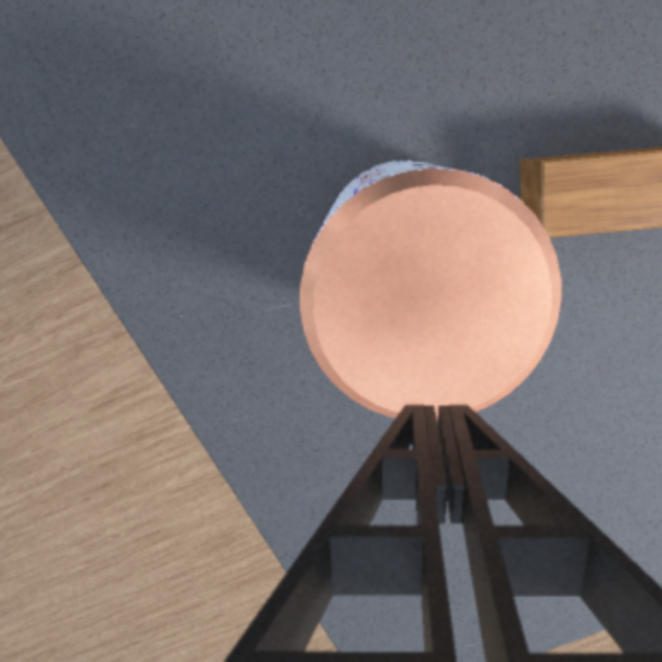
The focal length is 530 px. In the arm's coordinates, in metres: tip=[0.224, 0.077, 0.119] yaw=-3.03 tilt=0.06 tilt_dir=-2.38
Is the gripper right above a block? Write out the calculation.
Block: at (628, 188)
Going straight down, the gripper lands at: (419, 359)
Gap right in the image ≈ 0.091 m
Gap up in the image ≈ 0.041 m
Image right, in the arm's axes = (cos(yaw), sin(yaw)) = (cos(-3.03), sin(-3.03)) = (-0.994, -0.111)
Image up, in the arm's axes = (-sin(yaw), cos(yaw)) = (0.111, -0.994)
Move = gap right * image right + gap up * image up = 0.091 * (-0.994, -0.111) + 0.041 * (0.111, -0.994) = (-0.086, -0.051) m
Target = tip + move = (0.224, 0.077) + (-0.086, -0.051) = (0.138, 0.026) m
Distance to move = sqrt((-0.086)^2 + (-0.051)^2) = 0.100 m
Lined up (within 0.02 m)? 0.100 >= 0.02, so no
